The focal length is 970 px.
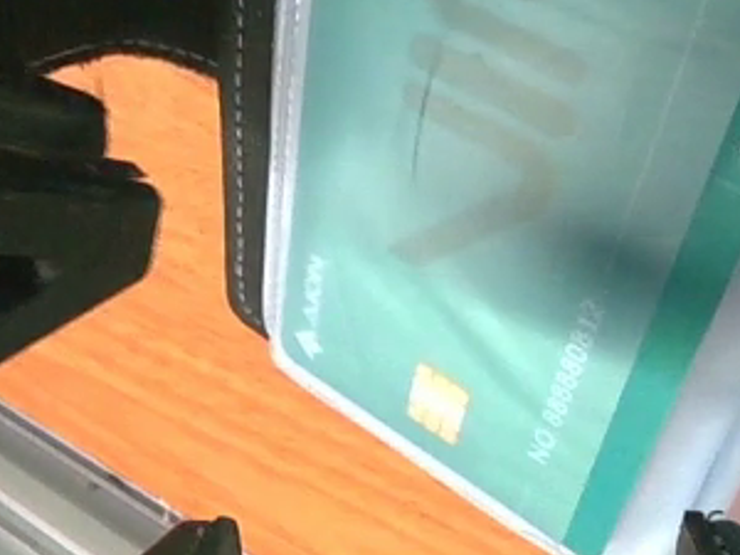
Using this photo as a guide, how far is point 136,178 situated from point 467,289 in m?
0.042

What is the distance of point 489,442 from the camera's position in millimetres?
125

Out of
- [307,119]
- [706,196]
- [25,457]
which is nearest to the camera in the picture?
[706,196]

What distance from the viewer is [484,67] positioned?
0.097m

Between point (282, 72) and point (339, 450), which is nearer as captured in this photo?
point (282, 72)

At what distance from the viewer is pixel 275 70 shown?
0.406 ft

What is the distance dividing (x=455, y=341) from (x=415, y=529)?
6.1 centimetres

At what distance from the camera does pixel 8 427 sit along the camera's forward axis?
0.951 feet

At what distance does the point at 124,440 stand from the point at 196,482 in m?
0.022

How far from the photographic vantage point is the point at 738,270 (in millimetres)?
91

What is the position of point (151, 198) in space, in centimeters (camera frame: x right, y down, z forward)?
(-2.6, -1.0, 11.9)

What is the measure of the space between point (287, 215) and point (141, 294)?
66 mm

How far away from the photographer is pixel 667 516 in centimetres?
11.4

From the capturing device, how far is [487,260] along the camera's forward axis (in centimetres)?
11.0

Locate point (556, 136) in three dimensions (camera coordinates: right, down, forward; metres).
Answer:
(0.019, -0.014, 0.097)

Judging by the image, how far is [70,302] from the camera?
0.398 ft

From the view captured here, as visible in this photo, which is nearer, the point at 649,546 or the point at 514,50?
the point at 514,50

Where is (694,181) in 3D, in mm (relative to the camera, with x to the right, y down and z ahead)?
(30, -9, 89)

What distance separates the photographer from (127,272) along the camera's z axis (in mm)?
124

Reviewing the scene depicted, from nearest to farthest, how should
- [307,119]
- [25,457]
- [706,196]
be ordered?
[706,196] < [307,119] < [25,457]

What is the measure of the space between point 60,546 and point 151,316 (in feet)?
0.374

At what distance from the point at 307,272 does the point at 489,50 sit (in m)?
0.046

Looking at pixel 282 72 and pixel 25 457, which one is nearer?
pixel 282 72
